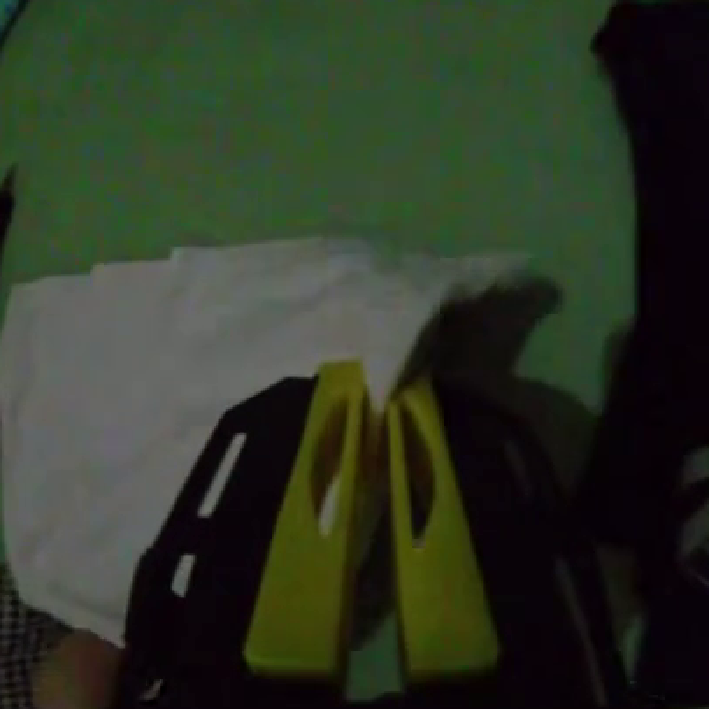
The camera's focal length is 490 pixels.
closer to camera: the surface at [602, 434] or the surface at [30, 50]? The surface at [602, 434] is in front.
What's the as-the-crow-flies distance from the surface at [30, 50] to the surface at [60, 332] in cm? Looks like 70.9cm.
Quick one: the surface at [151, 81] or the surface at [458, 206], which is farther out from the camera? The surface at [151, 81] is further.
